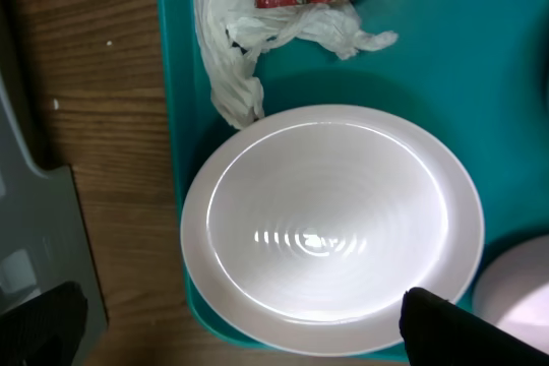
Q: how much to nudge the hand left or right for the teal tray at column 458, row 79
Give it in inches. Leave out the unit. Positive means left.
A: -5
Q: Can you tell how far the small white plate at column 332, row 220 is from the camera in inches? Leave out the unit.
A: 9
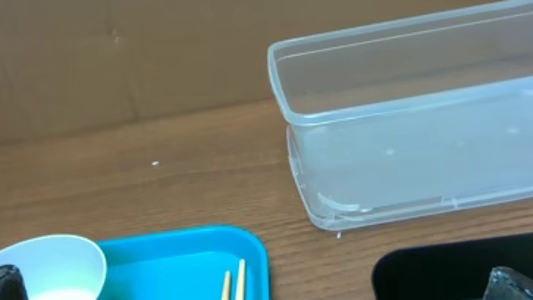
Q: Can you tell how far the wooden stick at column 225, row 290 is from the camera in inches? Leave out the unit.
A: 13
